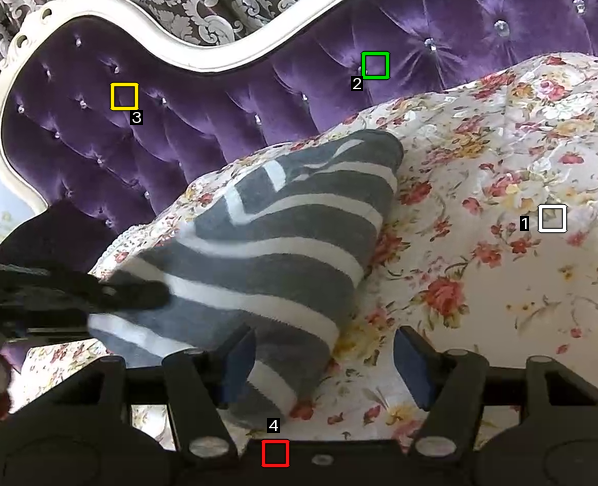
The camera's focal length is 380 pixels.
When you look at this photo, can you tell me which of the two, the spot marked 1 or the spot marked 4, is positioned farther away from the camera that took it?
The spot marked 1
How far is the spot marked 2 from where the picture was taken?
Approx. 41.7 cm
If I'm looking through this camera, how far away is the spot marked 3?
Approx. 62.0 cm
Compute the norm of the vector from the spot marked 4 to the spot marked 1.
Approx. 18.2 cm
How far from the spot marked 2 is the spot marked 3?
Approx. 46.2 cm
